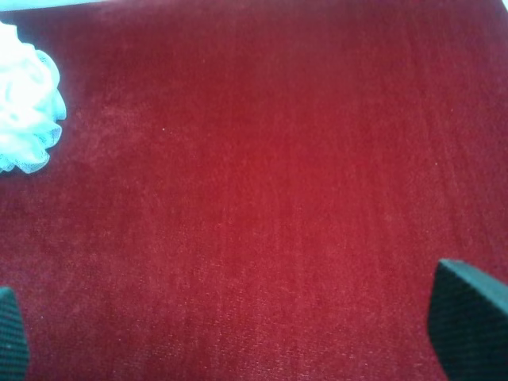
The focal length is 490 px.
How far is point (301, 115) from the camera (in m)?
0.475
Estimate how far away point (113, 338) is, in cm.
36.4
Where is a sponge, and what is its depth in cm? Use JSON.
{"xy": [25, 110], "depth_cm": 41.3}
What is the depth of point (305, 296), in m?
0.374
